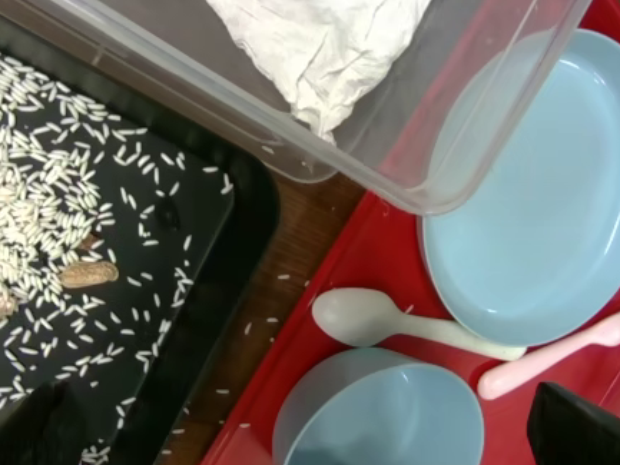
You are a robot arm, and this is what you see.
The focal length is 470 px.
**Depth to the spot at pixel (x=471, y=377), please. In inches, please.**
12.0 inches.

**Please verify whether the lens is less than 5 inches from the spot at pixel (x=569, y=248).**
no

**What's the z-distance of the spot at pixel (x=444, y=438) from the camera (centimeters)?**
Close to 26.9 centimeters.

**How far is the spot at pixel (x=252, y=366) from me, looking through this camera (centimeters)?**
Estimated at 24.7 centimeters.

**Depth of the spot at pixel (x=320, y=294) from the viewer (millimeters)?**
Looks like 251 millimeters.

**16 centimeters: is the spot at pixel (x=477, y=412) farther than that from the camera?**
yes

